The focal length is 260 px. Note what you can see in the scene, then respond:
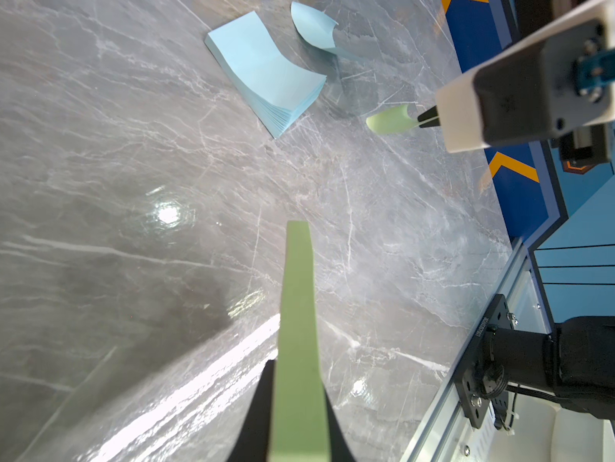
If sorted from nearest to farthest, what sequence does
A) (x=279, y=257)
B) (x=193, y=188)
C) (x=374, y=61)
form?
(x=193, y=188)
(x=279, y=257)
(x=374, y=61)

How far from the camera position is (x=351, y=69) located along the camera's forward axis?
0.28 meters

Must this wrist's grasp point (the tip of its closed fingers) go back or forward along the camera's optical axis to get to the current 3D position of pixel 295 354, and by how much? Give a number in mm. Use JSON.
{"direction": "back", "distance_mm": 35}

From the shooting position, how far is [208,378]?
0.15 metres

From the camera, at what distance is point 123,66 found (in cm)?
13.7

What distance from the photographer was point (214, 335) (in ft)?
0.50

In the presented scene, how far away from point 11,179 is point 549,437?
2.563ft

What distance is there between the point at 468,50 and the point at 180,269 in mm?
673

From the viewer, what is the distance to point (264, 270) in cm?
17.8

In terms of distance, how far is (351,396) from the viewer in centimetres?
21.5

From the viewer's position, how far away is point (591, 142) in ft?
0.50

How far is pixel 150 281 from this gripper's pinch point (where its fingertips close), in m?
0.09

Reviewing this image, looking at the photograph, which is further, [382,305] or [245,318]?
[382,305]

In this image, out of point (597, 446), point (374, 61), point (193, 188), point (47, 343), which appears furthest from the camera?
point (597, 446)

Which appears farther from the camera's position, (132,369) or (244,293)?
(244,293)

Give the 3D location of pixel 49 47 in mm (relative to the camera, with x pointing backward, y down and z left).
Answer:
(-117, -84, 127)

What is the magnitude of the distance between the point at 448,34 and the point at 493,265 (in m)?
0.39

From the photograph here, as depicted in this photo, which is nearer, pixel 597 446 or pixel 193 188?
pixel 193 188

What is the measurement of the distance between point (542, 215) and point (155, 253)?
2.273 ft

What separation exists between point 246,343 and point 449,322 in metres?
0.28

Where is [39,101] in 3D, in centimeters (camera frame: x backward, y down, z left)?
(-11.3, -5.7, 12.6)

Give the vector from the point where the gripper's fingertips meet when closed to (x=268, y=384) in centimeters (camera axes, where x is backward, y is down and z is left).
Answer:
(2.4, -0.9, 0.5)

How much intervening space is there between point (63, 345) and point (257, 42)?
0.685 ft

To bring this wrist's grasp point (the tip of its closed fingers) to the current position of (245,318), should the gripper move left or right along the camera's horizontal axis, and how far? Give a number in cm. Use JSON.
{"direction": "left", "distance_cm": 3.4}

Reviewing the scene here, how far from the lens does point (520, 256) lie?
56.5cm

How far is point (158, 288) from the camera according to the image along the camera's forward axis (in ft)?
0.44

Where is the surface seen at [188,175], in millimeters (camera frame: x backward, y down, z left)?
(-153, -31, 73)
